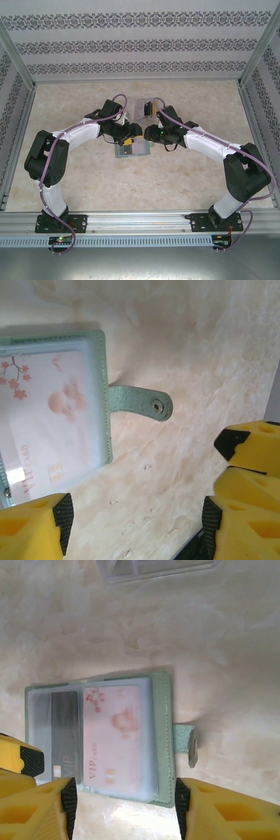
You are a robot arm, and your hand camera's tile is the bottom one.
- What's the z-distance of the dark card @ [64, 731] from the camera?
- Around 21 centimeters.
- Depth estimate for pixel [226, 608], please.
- Pixel [226, 608] sits about 16 centimeters away.
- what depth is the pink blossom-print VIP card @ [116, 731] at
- Roughly 19 centimeters.
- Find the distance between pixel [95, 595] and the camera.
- 21 centimeters or so.
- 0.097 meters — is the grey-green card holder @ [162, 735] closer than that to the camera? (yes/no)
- No
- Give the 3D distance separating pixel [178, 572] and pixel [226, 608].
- Approximately 5 centimeters.
